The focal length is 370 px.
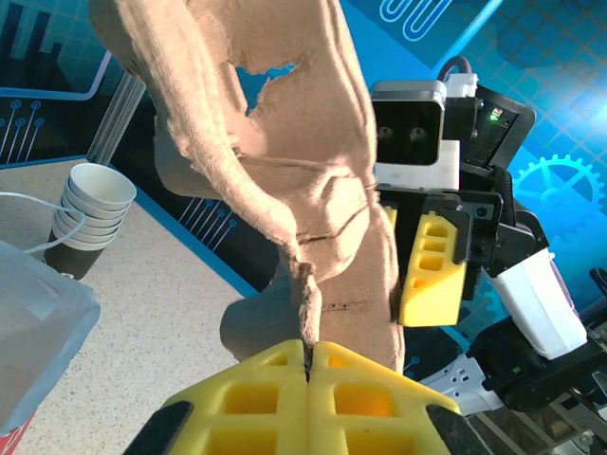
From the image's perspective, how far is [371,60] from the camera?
750mm

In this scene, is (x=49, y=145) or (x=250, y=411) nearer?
(x=250, y=411)

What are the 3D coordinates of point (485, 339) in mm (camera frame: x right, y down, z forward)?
(238, 148, 479)

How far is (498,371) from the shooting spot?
1.478 feet

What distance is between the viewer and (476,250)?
0.731 feet

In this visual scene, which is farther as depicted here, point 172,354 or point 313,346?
point 172,354

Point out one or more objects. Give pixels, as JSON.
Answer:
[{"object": "carrier", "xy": [313, 190]}]

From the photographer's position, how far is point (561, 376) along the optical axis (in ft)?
1.352

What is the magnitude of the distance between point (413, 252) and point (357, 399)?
122mm

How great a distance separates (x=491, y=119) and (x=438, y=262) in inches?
5.43

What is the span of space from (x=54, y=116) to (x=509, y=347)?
2.875 ft

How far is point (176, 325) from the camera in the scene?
660 mm

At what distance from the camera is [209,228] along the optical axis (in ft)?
2.903

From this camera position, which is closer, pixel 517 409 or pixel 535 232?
pixel 535 232

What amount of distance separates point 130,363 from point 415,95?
55.8 centimetres

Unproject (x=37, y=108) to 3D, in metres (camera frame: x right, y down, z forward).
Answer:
(-0.495, -0.220, 0.679)

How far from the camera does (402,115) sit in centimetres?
19.7

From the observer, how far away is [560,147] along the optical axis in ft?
2.347
